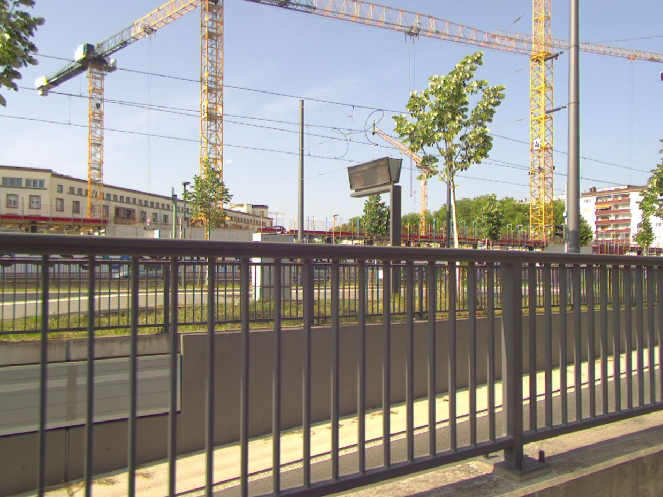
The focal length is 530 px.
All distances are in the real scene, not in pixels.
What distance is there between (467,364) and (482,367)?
412 mm

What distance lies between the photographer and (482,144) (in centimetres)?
1191

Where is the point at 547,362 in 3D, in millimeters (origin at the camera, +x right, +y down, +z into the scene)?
(4788, 2452, 12113)

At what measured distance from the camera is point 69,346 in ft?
21.3

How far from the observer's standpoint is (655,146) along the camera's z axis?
1855 centimetres

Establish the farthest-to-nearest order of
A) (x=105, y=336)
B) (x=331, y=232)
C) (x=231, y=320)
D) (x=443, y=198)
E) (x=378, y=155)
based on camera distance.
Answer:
(x=331, y=232) > (x=443, y=198) > (x=378, y=155) > (x=231, y=320) > (x=105, y=336)

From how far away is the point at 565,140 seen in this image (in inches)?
611

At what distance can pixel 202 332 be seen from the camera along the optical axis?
741 centimetres

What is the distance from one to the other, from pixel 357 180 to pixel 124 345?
8.43 metres

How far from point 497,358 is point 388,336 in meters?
3.03

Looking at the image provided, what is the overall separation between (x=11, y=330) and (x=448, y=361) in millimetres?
7567

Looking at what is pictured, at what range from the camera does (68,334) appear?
695 centimetres

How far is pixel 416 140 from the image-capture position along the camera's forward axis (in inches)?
497

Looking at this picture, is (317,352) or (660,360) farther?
(317,352)

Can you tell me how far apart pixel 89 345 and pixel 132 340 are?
549mm

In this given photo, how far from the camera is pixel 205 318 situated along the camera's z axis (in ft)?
29.3

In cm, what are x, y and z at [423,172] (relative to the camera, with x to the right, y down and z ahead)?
(218, -174, 1286)

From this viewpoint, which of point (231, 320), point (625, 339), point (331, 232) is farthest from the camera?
point (331, 232)

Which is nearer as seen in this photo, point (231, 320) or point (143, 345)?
point (143, 345)

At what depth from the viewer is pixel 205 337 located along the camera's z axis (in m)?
7.48

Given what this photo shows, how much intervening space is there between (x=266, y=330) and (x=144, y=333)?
6.00ft

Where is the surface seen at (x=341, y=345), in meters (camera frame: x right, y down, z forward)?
(0.16, 1.58, 8.89)

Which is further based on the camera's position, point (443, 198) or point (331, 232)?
point (331, 232)
